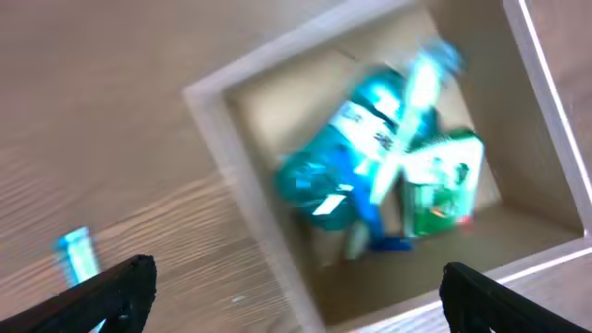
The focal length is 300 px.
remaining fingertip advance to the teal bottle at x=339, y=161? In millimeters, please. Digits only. 148
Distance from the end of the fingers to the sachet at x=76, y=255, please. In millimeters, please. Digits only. 334
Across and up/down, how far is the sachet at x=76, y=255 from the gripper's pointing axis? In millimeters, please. left: 238, then down: 155
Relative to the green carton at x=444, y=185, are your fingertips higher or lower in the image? Lower
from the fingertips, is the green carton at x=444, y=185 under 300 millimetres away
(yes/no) Yes
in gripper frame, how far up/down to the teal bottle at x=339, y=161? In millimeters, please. down: 30
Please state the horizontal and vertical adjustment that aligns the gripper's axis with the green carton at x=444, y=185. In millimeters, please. right: 112, then down: 40
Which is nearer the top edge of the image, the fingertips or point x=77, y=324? The fingertips
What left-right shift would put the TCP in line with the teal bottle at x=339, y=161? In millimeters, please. right: 34
